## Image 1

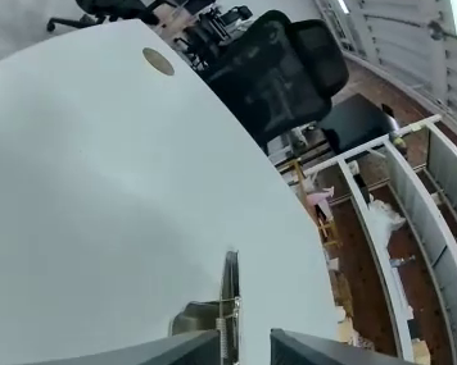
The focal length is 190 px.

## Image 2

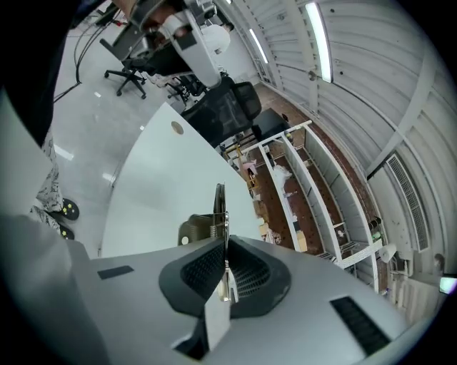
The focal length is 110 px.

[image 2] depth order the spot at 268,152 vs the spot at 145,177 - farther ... spot at 268,152
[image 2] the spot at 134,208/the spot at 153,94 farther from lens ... spot at 153,94
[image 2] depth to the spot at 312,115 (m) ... 2.029
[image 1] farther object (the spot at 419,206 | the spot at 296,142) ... spot at 296,142
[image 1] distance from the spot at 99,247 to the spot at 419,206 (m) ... 1.810
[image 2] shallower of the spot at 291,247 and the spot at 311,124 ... spot at 291,247
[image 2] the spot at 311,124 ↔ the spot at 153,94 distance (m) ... 3.421
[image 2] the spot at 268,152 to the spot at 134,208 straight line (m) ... 1.774
